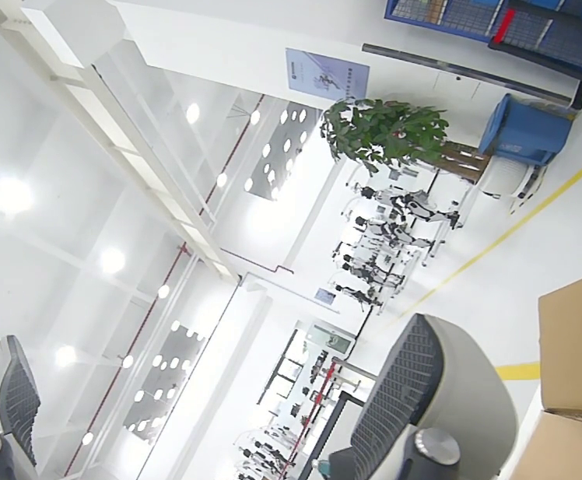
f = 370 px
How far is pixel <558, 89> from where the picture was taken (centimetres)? About 343.3 centimetres
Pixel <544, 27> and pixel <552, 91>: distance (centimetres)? About 47.1 centimetres
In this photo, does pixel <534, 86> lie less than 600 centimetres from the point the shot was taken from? Yes
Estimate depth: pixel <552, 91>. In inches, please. About 134.9 inches
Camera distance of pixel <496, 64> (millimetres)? About 3489 millimetres
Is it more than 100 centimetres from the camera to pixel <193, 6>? Yes
